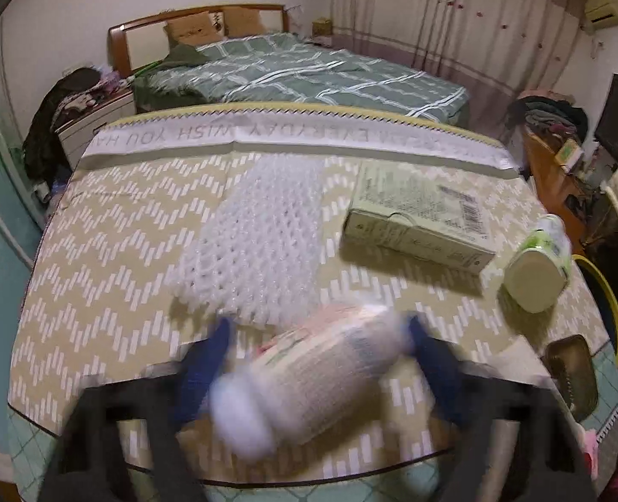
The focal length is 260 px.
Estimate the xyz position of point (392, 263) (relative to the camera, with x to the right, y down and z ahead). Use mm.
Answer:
(61, 9, 185)

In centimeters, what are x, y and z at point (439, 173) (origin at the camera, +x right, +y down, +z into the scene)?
(15.6, -9.3, 27.8)

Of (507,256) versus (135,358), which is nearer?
(135,358)

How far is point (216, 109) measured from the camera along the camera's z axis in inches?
11.20

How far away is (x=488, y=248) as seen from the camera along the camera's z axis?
0.536 ft

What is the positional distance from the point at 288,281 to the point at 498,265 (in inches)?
7.56

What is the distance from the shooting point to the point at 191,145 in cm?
25.9

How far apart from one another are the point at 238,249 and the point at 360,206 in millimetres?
84

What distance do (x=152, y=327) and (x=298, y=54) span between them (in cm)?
203.0

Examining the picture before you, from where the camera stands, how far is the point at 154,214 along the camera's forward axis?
0.19 m

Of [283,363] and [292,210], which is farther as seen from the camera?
[292,210]

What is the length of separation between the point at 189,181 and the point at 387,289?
19.5cm

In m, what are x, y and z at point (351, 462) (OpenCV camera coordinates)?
(0.021, 0.108, 0.101)

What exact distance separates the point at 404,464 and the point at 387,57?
3.35 meters

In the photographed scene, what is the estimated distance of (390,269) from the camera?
0.596ft

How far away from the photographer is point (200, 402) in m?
0.07

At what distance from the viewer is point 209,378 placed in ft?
0.27

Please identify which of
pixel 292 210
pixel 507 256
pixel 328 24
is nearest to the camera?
pixel 292 210

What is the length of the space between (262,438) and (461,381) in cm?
7.0

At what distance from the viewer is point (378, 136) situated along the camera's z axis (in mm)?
302

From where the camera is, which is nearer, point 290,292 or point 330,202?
point 290,292

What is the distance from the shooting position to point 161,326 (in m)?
0.14

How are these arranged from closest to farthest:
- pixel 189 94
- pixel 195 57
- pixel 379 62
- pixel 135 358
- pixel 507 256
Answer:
pixel 135 358 → pixel 507 256 → pixel 189 94 → pixel 195 57 → pixel 379 62
